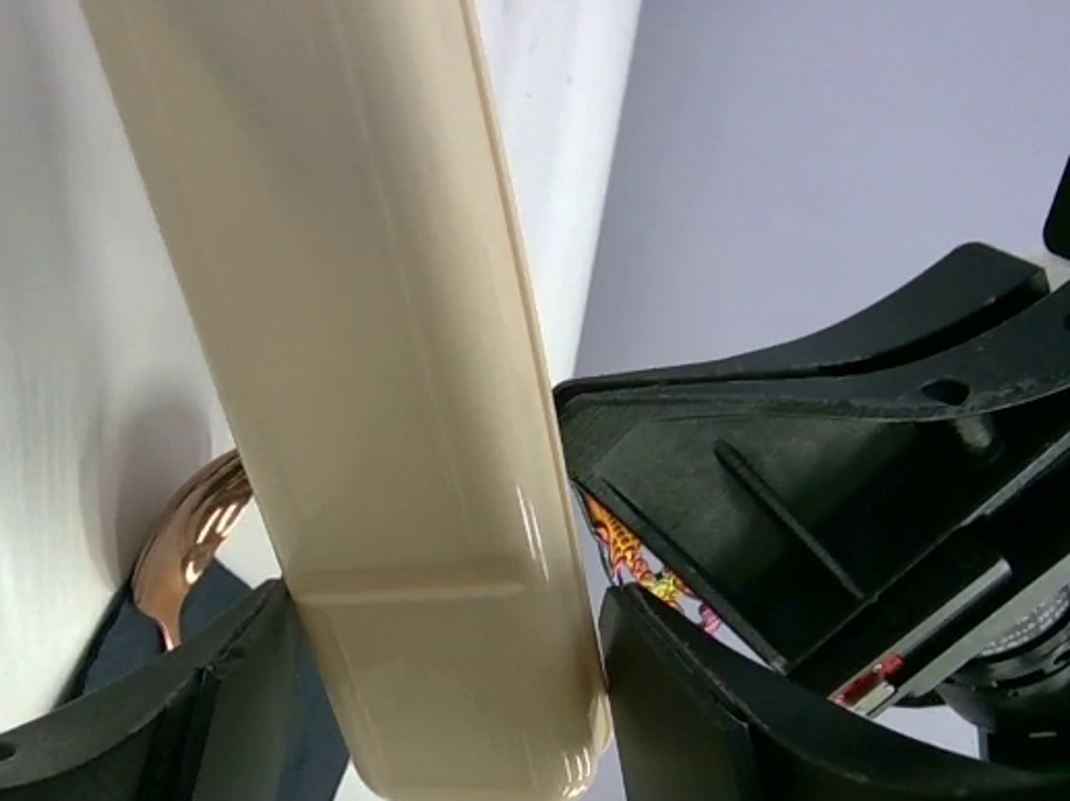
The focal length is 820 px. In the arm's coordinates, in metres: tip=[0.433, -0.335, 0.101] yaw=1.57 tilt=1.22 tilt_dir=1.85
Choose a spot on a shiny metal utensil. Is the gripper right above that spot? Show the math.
Shiny metal utensil: at (205, 508)
Where the gripper would land: (87, 504)
Error right in the image ≈ 0.014 m
Error up in the image ≈ -0.006 m
Image right, in the arm's axes = (cos(yaw), sin(yaw)) = (cos(1.57), sin(1.57)) = (0.001, 1.000)
Image up, in the arm's axes = (-sin(yaw), cos(yaw)) = (-1.000, 0.001)
Move = error right * image right + error up * image up = 0.014 * (0.001, 1.000) + (-0.006) * (-1.000, 0.001) = (0.006, 0.014) m
New position = tip + move = (0.433, -0.335) + (0.006, 0.014) = (0.439, -0.321) m
Length of the move = sqrt(0.006^2 + 0.014^2) = 0.015 m
Lined up (within 0.02 m)? 0.015 < 0.02, so yes
